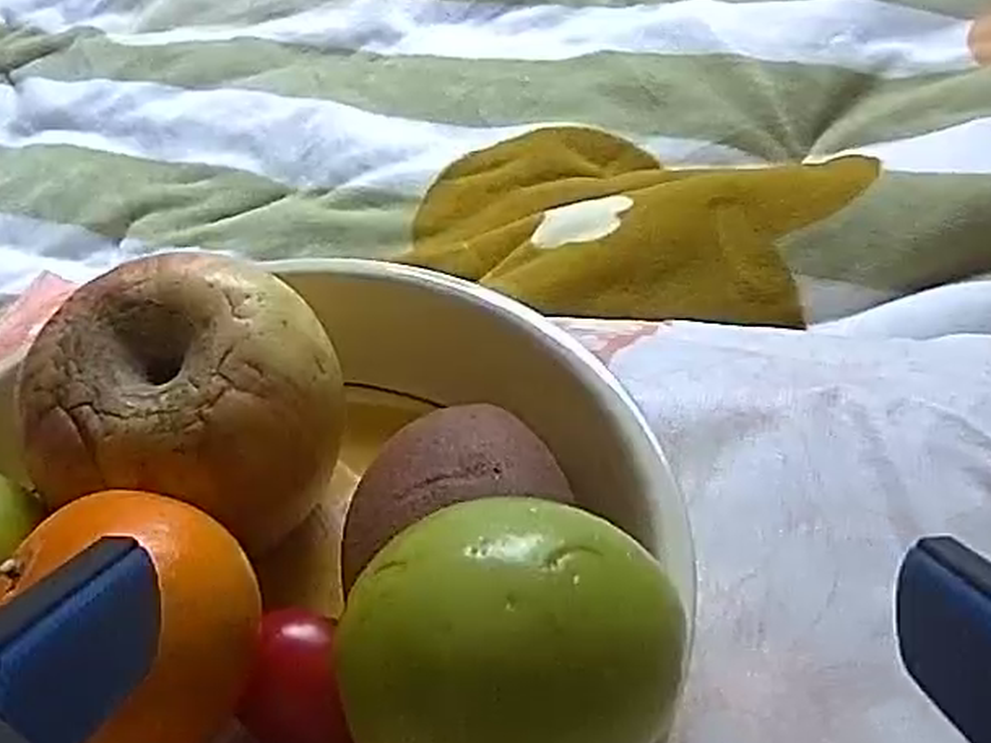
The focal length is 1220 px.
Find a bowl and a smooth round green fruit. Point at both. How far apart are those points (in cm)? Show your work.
Bowl: pixel (418, 340), depth ~ 28.8 cm
Smooth round green fruit: pixel (507, 641), depth ~ 17.2 cm
Offset in the image plane ~ 4.3 cm
Depth offset = 28.8 - 17.2 = 11.6 cm
Total distance = sqrt(offset in the image plane**2 + depth offset**2) = sqrt(4.3**2 + 11.6**2) = 12.4 cm
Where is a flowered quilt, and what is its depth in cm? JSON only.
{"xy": [951, 31], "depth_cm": 73.0}
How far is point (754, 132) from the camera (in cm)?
69.4
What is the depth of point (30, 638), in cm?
10.1
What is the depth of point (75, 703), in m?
0.108
